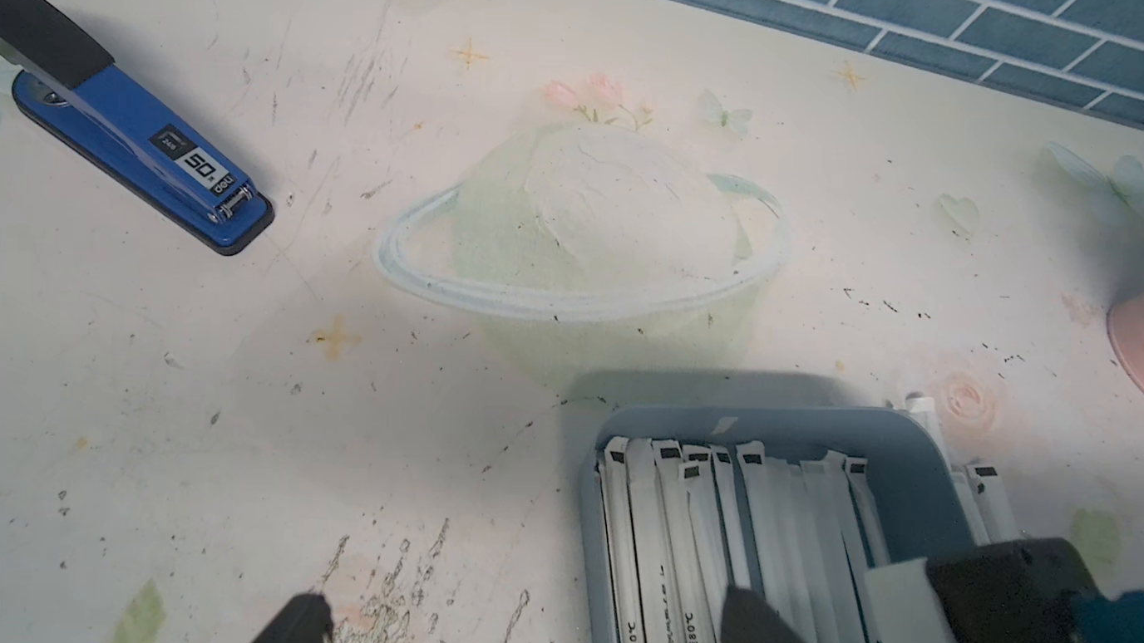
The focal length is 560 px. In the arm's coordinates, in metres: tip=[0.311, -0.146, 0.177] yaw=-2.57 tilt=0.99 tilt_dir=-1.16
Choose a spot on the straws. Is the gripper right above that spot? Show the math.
Straws: pixel (656, 570)
Going straight down, the gripper lands at: (426, 608)
Offset right in the image ≈ 0.101 m
Offset up in the image ≈ 0.013 m
Image right, in the arm's axes = (cos(yaw), sin(yaw)) = (cos(-2.57), sin(-2.57)) = (-0.841, -0.541)
Image up, in the arm's axes = (-sin(yaw), cos(yaw)) = (0.541, -0.841)
Move = offset right × image right + offset up × image up = 0.101 × (-0.841, -0.541) + 0.013 × (0.541, -0.841) = (-0.078, -0.066) m
New position = tip + move = (0.311, -0.146) + (-0.078, -0.066) = (0.233, -0.212) m
Length of the move = √((-0.078)² + (-0.066)²) = 0.102 m
Lined up (within 0.02 m)? 0.102 ≥ 0.02, so no
